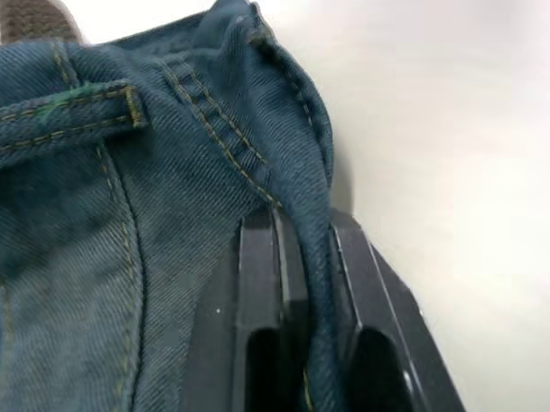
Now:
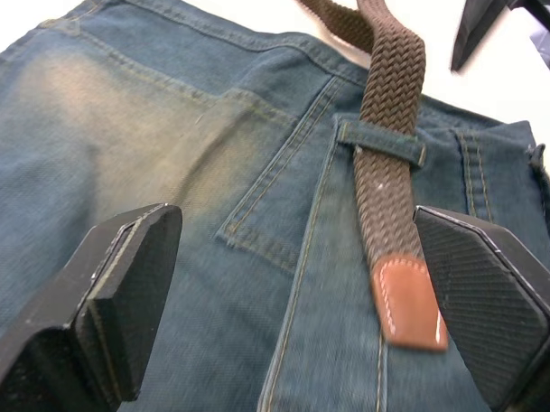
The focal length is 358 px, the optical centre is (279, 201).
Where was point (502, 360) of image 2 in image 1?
on the gripper
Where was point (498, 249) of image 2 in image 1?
on the gripper
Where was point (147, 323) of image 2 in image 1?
on the gripper
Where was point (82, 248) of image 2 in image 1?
on the gripper
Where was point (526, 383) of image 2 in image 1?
on the gripper
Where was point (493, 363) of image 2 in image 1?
on the gripper
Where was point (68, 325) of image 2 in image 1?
on the gripper
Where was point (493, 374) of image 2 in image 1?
on the gripper
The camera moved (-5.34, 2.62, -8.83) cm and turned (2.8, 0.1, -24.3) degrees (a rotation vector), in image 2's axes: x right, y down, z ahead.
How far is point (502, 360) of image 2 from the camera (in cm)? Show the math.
In image 1: it moves with the camera, so can't triangulate
Depth by eye ≈ 6.6 cm
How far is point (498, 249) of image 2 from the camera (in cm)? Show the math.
In image 1: it moves with the camera, so can't triangulate
Depth by eye ≈ 6.9 cm
